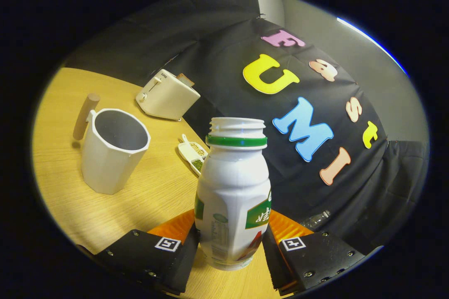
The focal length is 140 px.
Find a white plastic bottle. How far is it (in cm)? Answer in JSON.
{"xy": [233, 195], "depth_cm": 7.4}
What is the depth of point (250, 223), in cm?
8.0
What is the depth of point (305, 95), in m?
0.689
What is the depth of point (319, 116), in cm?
68.5
